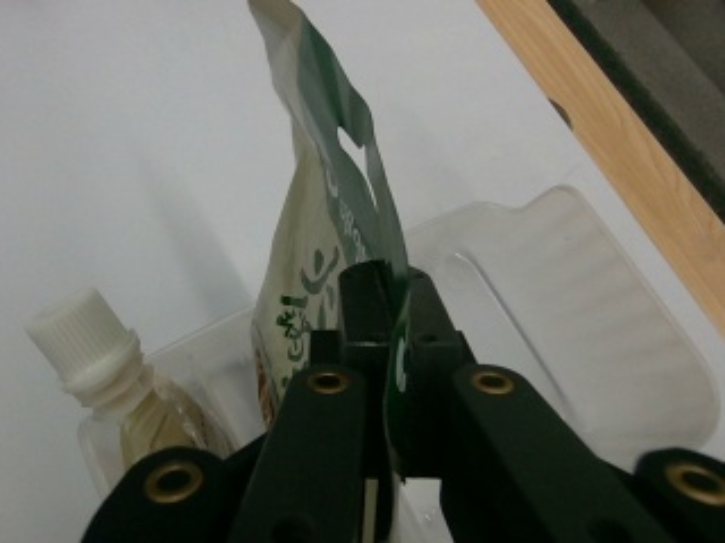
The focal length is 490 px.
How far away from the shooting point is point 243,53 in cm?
33.8

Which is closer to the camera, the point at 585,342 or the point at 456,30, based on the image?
the point at 585,342

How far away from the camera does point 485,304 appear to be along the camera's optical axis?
0.31 m

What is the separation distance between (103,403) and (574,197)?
21.7cm

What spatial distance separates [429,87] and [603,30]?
1257 mm

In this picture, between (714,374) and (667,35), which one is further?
(667,35)

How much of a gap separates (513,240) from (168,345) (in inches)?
7.82

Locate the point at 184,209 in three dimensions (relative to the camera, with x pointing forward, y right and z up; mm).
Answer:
(290, -107, 37)

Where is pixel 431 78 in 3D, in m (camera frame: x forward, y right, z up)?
(0.364, 0.050, 0.142)

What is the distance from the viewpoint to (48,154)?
284 millimetres

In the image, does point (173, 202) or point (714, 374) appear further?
point (714, 374)

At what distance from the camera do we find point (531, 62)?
1.364ft

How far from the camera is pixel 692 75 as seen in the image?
4.408 feet

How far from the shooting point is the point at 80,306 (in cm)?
10.2

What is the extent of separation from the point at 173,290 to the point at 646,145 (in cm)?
38.3

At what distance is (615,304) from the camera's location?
9.72 inches

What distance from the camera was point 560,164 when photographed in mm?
359

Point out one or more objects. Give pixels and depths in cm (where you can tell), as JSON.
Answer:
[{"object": "small bottle", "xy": [107, 354], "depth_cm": 10.5}, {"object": "pouch", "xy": [327, 216]}, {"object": "tray wall", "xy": [585, 297], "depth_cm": 26.0}]
